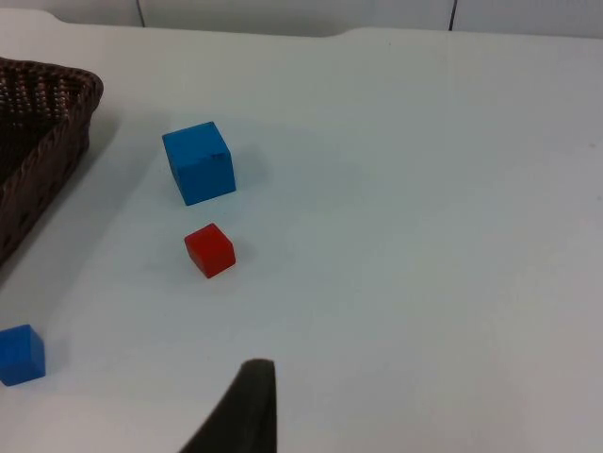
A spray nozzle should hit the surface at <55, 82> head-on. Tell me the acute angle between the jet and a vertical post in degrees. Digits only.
78
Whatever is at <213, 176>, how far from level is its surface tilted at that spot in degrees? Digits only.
86
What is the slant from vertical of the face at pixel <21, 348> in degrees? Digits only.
85
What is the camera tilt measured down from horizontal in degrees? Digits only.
48
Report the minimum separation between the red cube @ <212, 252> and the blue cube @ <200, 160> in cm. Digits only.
5.5
